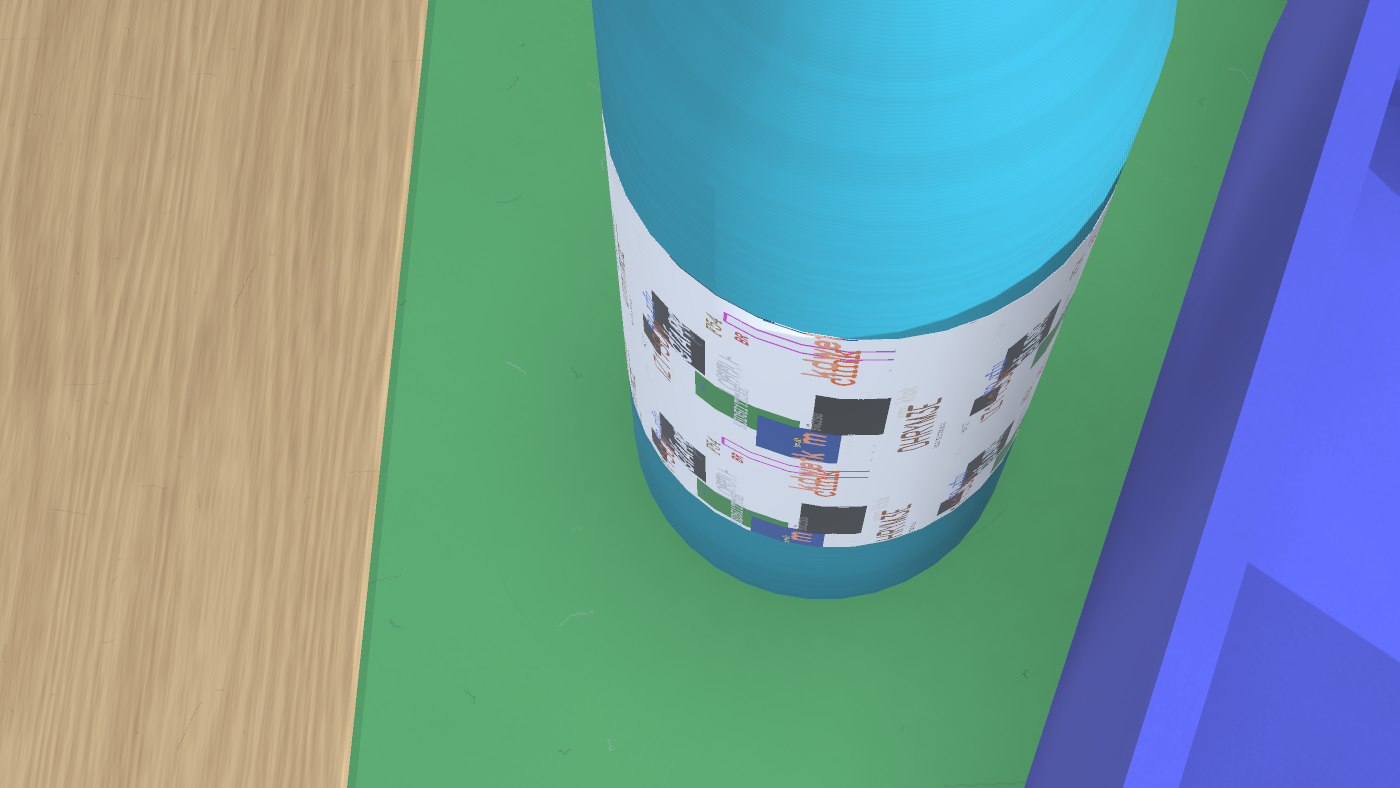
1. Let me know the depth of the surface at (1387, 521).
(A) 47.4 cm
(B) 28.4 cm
(A)
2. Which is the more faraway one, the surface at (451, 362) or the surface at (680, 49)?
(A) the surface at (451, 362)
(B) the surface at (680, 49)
(A)
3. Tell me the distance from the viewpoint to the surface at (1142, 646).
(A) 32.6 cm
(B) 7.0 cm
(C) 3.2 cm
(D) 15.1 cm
(A)
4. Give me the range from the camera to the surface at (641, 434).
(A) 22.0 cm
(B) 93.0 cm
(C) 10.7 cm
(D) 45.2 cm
(D)
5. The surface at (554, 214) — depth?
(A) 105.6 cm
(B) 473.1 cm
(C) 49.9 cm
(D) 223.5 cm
(C)
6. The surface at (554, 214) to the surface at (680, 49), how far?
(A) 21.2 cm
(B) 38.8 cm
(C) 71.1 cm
(A)
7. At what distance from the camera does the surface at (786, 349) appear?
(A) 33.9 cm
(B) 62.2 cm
(A)
